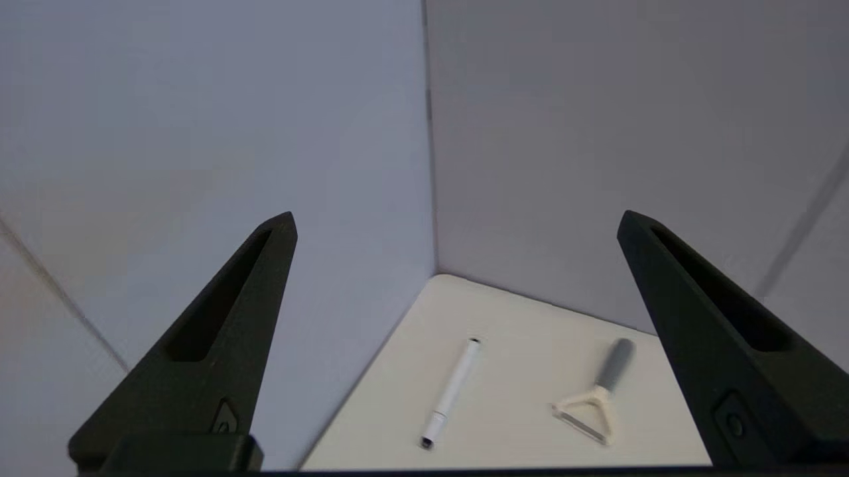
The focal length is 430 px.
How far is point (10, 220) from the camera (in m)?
0.20
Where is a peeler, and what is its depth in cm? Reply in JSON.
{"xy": [597, 398], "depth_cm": 49.7}
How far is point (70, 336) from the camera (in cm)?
24.0
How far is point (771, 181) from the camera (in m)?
0.41
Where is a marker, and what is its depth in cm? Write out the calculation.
Pixel: (464, 365)
Edges: (424, 448), (476, 338)
Span in pixels = sqrt((476 - 424)^2 + (448 - 338)^2) = 122 px
Real span ≈ 15.9 cm
Depth = focal length * real span / span in pixels = 430 * 15.9 / 122 = 56.0 cm
